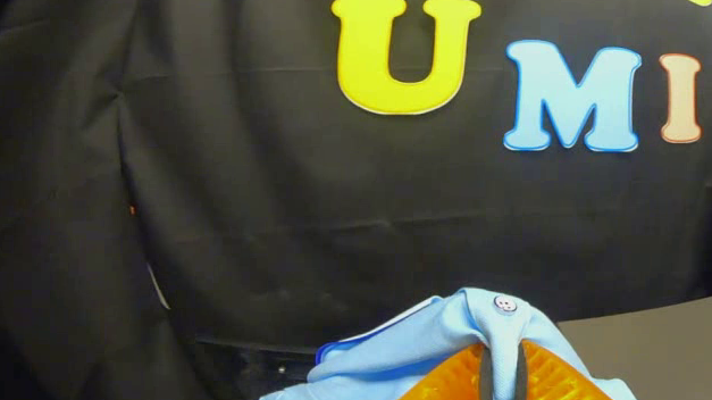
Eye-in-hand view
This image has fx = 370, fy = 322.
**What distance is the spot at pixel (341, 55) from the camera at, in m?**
~0.776 metres.

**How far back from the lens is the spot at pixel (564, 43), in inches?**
~28.1 inches.

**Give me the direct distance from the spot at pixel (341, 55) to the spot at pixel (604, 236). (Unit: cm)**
~85.5 centimetres.

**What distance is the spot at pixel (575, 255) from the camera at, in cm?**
~84.7 centimetres.

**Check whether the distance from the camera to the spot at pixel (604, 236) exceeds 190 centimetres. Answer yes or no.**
No.

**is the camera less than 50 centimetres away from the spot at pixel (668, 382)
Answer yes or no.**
Yes.

